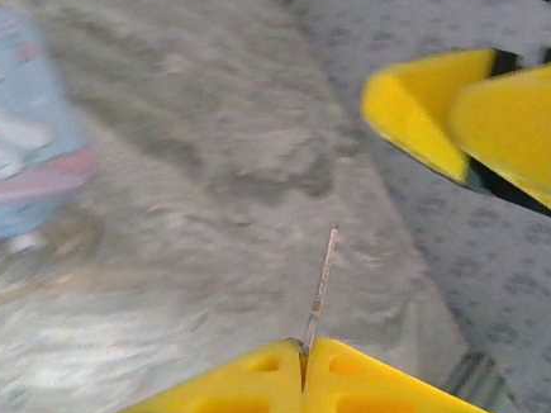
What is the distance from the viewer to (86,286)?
1.173 feet

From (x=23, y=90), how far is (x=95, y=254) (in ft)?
0.426

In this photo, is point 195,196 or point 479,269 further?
point 479,269

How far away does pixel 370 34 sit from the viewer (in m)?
0.859

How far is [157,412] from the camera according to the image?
0.223 feet

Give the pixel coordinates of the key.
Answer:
(321, 290)

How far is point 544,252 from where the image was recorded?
734mm

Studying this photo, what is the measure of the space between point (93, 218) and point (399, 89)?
276mm

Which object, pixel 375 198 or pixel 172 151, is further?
pixel 375 198

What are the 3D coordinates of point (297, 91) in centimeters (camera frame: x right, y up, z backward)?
(3.3, 17.2, -74.0)

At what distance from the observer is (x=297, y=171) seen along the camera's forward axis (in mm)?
632

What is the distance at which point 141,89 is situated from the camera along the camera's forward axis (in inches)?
19.45

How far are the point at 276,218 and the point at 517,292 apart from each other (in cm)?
44.5

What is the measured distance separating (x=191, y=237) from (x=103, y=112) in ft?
0.448

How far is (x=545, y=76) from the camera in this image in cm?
13.5

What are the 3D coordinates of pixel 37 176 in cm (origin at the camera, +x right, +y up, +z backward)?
(-13.4, 1.7, -28.3)

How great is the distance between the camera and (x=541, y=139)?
132mm
